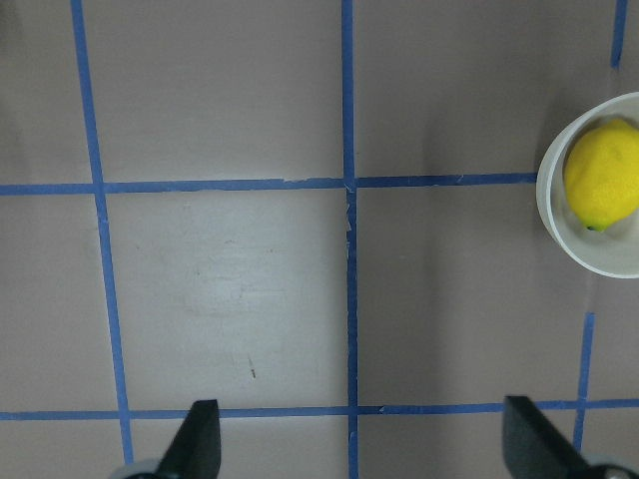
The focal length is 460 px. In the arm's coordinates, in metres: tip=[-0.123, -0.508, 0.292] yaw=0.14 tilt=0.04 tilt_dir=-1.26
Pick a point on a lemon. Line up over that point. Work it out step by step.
Lemon: at (602, 165)
Spot straight below the gripper: (335, 255)
Gap right in the picture ~ 0.223 m
Gap up in the picture ~ 0.083 m
Picture right, in the arm's axes = (cos(yaw), sin(yaw)) = (cos(0.14), sin(0.14)) = (0.990, 0.140)
Picture up, in the arm's axes = (-sin(yaw), cos(yaw)) = (-0.140, 0.990)
Move = gap right * picture right + gap up * picture up = 0.223 * (0.990, 0.140) + 0.083 * (-0.140, 0.990) = (0.209, 0.113) m
Target = tip + move = (-0.123, -0.508) + (0.209, 0.113) = (0.086, -0.395) m
Length of the move = sqrt(0.209**2 + 0.113**2) = 0.238 m
Lined up to begin with (within 0.02 m)? 0.238 >= 0.02, so no
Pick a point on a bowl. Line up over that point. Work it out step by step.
Bowl: at (609, 253)
Spot straight below the gripper: (335, 255)
Gap right in the picture ~ 0.257 m
Gap up in the picture ~ 0.000 m
Picture right, in the arm's axes = (cos(yaw), sin(yaw)) = (cos(0.14), sin(0.14)) = (0.990, 0.140)
Picture up, in the arm's axes = (-sin(yaw), cos(yaw)) = (-0.140, 0.990)
Move = gap right * picture right + gap up * picture up = 0.257 * (0.990, 0.140) + 0.000 * (-0.140, 0.990) = (0.254, 0.036) m
Target = tip + move = (-0.123, -0.508) + (0.254, 0.036) = (0.131, -0.472) m
Length of the move = sqrt(0.254**2 + 0.036**2) = 0.257 m
Lined up to begin with (within 0.02 m)? 0.257 >= 0.02, so no
